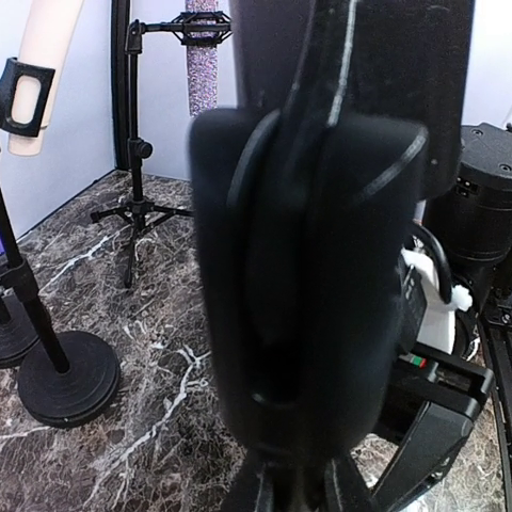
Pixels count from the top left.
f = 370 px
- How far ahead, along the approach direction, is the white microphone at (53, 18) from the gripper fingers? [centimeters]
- 12.8 centimeters ahead.
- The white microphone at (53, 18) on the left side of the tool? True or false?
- true
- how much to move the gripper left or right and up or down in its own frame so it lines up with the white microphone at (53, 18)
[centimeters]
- Shift 13.9 centimeters to the left and 15.2 centimeters up.
